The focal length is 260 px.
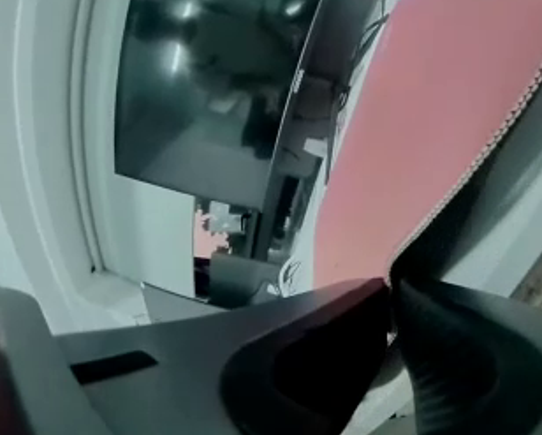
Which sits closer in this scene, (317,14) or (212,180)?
(317,14)

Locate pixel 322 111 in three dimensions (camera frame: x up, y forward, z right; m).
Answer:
(0.240, 0.585, 0.108)

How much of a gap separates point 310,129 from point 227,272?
58.1 centimetres

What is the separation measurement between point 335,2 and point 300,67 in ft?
0.586

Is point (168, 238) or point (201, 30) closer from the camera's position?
point (201, 30)

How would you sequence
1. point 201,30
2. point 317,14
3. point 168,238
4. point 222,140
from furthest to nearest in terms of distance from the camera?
point 168,238
point 222,140
point 201,30
point 317,14

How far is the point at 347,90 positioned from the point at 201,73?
30.0cm

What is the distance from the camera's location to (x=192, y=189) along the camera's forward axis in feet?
2.117

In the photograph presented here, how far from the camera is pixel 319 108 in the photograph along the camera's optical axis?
0.577m

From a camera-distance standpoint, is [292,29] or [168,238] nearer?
[292,29]

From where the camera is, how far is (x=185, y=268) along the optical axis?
149.5 cm

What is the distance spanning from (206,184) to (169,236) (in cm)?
84.2

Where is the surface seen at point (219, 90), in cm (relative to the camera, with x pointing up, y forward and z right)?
(23.2, 50.4, -11.2)

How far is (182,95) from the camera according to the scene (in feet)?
1.710

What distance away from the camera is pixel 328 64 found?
1.697 feet

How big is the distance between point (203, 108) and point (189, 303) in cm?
66.3

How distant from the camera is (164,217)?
131.8 cm

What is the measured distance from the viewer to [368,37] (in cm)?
37.6

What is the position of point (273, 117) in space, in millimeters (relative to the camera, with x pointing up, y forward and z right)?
(193, 520, -3)

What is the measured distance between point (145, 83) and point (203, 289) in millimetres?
1347

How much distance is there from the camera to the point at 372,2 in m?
0.432

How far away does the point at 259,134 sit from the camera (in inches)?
21.48

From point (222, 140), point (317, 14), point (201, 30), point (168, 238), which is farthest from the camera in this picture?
point (168, 238)
